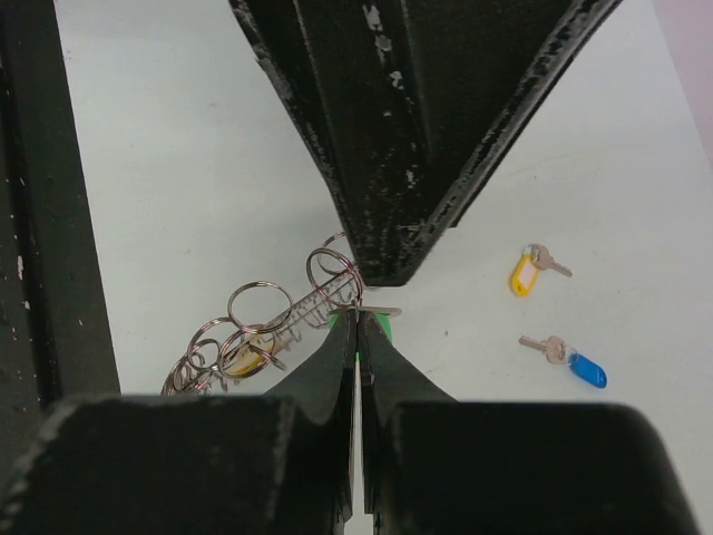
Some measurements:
Query: Could you check which is nearer to the camera, point (x=191, y=51) or the yellow-tagged key at (x=521, y=273)?
Result: Point (x=191, y=51)
Query: What's the straight distance from the blue-tagged key at (x=583, y=368) over to the yellow-tagged key at (x=521, y=273)?
Result: 10.8 centimeters
Query: So how far away from us is the blue-tagged key at (x=583, y=368) in this picture?
Result: 41.1 centimeters
Query: Please identify which of point (x=666, y=330) and point (x=198, y=120) is nearest the camera.
Result: Point (x=198, y=120)
Query: Depth comparison between point (x=94, y=368) and point (x=459, y=83): which is farther?
Result: Point (x=94, y=368)
Query: From the viewpoint of this shot, is point (x=276, y=76) under 5 centimeters away? Return a boolean.
Result: False
Query: distance from camera to point (x=432, y=390)?
Result: 8.3 centimeters
